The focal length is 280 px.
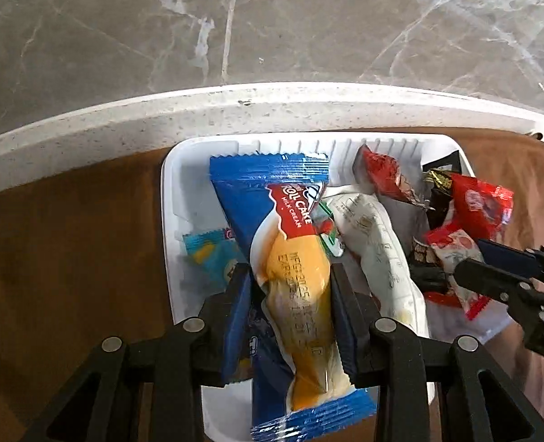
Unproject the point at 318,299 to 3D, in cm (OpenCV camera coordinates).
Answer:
(1.8, 3.0, 10.2)

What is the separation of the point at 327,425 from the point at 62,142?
0.238 m

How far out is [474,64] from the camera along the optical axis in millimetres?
192

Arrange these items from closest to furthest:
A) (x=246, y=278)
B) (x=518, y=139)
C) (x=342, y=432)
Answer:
(x=246, y=278)
(x=342, y=432)
(x=518, y=139)

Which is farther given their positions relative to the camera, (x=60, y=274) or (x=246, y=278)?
(x=60, y=274)

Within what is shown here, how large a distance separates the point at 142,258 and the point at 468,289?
0.749ft

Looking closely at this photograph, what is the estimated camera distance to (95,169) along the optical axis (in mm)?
194

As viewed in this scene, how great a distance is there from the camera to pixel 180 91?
0.170m

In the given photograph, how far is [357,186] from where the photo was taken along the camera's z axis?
0.229m

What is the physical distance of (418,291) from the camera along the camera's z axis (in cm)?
16.1

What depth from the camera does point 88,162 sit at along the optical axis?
0.616ft

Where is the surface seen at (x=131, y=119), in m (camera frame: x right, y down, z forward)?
(-0.099, -0.068, 0.165)

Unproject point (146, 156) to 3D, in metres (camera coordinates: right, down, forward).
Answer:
(-0.102, -0.050, 0.203)

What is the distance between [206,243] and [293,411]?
0.117 metres

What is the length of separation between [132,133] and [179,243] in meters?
0.088

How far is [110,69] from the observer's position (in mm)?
133

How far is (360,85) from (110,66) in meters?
0.193

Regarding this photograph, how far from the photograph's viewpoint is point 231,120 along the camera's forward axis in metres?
0.196

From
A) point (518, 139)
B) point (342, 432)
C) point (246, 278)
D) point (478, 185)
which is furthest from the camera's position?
point (518, 139)

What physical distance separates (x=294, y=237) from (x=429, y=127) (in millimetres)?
257

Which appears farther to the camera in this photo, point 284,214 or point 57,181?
point 57,181

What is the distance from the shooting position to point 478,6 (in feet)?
0.398
